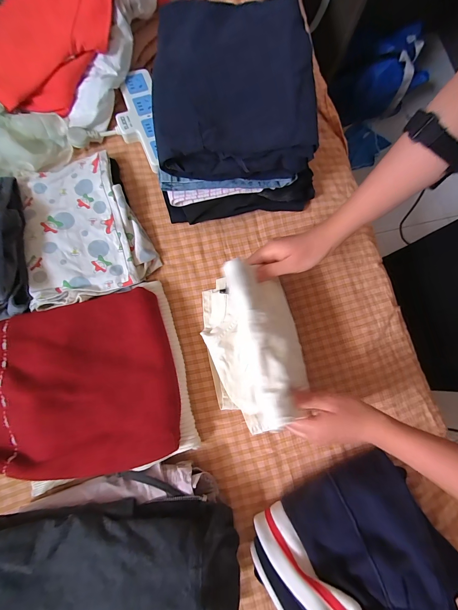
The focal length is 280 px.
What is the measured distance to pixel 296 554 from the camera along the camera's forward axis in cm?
33.4

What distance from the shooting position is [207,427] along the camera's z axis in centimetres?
42.4

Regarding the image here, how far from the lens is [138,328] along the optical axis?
399mm

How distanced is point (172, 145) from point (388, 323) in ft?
1.408

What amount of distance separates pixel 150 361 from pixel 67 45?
1.641 feet

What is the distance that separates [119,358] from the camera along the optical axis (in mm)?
380

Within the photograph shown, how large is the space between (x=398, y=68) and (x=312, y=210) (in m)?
0.945

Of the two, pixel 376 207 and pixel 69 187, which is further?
pixel 69 187

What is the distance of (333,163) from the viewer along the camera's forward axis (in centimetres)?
53.7

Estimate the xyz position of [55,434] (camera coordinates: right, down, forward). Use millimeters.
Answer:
(-216, 161, 348)

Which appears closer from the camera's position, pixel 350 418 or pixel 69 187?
pixel 350 418

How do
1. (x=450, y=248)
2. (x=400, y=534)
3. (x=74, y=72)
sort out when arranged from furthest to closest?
(x=450, y=248) → (x=74, y=72) → (x=400, y=534)

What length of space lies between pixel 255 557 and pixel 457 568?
264 mm

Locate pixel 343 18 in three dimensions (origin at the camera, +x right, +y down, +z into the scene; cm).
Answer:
(32.2, -80.6, 78.9)

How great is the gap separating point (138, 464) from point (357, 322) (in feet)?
1.272

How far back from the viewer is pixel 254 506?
41.3 cm

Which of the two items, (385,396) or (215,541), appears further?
(385,396)

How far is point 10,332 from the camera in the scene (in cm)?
38.6

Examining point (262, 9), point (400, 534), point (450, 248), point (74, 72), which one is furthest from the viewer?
point (450, 248)

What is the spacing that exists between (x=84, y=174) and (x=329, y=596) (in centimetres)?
65.3

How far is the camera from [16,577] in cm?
30.9

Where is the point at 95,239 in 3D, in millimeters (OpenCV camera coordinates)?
(-208, -103, 439)

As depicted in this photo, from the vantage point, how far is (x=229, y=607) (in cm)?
30.8
